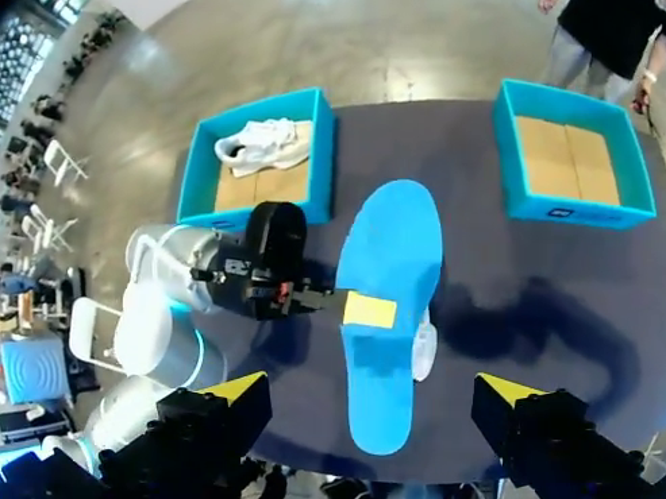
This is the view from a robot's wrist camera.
Seen from the camera, pixel (181, 217) lies at a depth of 26 inches.
By my estimate, pixel (523, 492) is 33 inches from the camera.
From pixel (330, 92) to pixel (523, 492) it is 108 inches.
The camera sees pixel (264, 356) at a depth of 26 inches.
The camera is separated from pixel (369, 335) by 9 inches.
Pixel (480, 201) appears at a camera distance of 23 inches.
Pixel (330, 92) lies at roughly 67 inches from the camera.
Pixel (264, 356) and pixel (511, 139) are 30 inches apart.
